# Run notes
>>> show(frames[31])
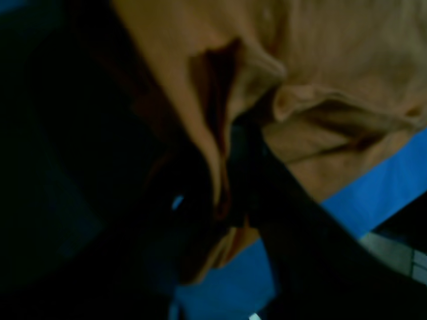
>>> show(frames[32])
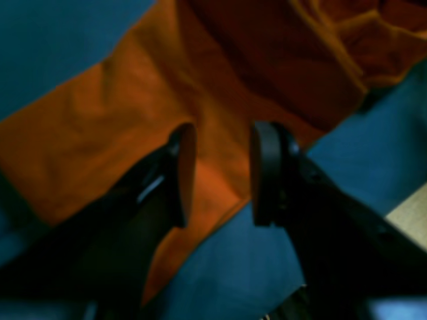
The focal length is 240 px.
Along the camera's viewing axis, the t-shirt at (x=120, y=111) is 0.173 m out.
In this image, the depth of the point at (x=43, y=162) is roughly 0.166 m.
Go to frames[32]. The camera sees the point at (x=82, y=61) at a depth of 0.186 m.
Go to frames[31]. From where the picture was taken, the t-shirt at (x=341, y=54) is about 0.143 m away.
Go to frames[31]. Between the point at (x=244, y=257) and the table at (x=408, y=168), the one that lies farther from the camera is the table at (x=408, y=168).
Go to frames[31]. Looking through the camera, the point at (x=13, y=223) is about 0.089 m away.
